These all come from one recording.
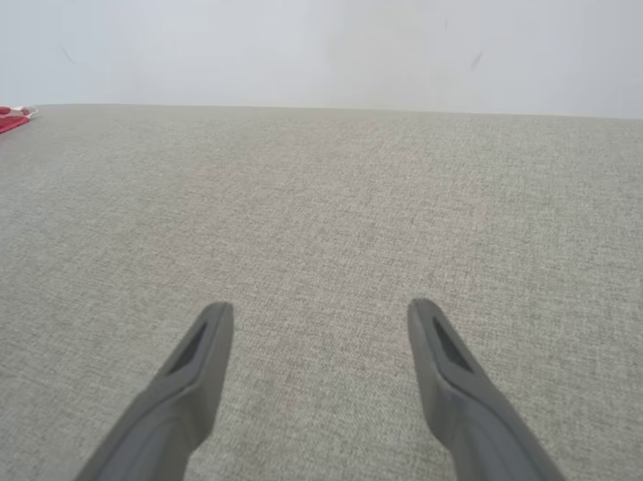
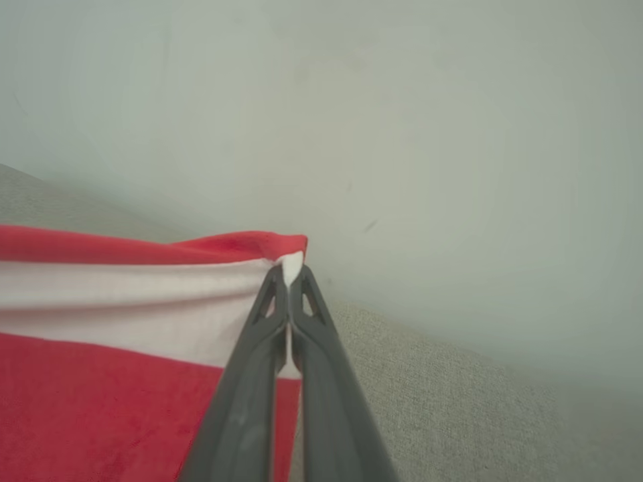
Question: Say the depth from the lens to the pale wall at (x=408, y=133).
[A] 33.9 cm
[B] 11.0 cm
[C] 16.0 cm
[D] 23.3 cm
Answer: [A] 33.9 cm

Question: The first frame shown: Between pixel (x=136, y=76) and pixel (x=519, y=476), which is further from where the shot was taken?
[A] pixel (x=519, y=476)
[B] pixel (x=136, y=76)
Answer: [B] pixel (x=136, y=76)

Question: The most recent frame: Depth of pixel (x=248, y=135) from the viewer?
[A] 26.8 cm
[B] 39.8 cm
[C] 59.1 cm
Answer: [B] 39.8 cm

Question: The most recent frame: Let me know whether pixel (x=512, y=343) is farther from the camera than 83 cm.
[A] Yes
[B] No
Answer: [B] No

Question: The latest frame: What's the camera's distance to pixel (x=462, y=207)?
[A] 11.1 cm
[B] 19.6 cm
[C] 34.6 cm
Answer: [C] 34.6 cm

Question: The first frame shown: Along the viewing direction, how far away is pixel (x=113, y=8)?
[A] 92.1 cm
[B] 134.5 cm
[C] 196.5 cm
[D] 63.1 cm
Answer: [D] 63.1 cm

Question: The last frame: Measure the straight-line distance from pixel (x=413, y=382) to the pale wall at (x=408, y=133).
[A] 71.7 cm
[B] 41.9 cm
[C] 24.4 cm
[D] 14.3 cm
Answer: [C] 24.4 cm

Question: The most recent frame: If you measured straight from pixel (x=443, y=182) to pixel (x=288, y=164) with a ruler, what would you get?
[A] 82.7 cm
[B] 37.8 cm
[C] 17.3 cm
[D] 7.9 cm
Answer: [C] 17.3 cm

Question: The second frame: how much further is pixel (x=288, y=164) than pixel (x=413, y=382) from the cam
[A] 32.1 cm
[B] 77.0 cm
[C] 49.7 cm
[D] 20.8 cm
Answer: [D] 20.8 cm

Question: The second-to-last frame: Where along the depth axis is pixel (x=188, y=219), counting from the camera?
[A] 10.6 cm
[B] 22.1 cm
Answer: [B] 22.1 cm

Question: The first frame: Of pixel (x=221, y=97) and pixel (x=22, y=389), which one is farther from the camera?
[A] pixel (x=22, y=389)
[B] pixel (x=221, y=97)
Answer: [B] pixel (x=221, y=97)

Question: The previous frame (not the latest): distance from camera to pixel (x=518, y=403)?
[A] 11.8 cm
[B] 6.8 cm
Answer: [A] 11.8 cm

